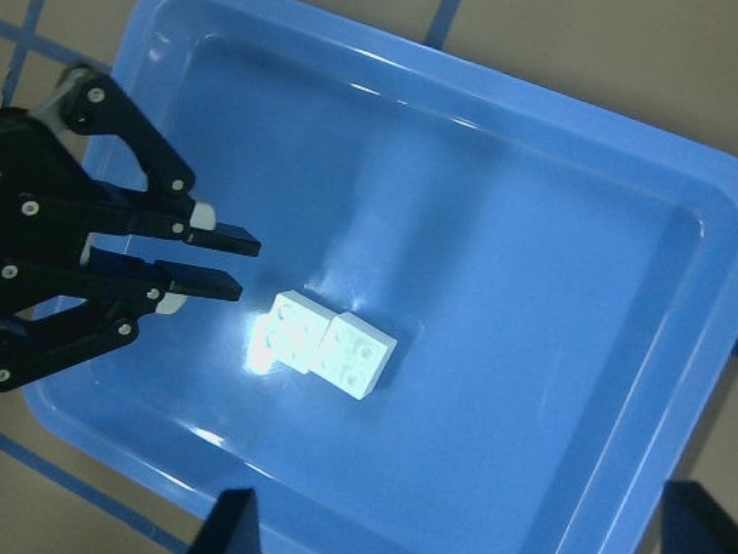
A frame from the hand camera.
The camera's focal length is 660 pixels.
Please estimate how far the white block at x=354, y=351 lies ahead of the gripper tips along its pointing axis. 6.8in
Estimate the left/right move needed to align the gripper with the white block at x=354, y=351. left 1.5in
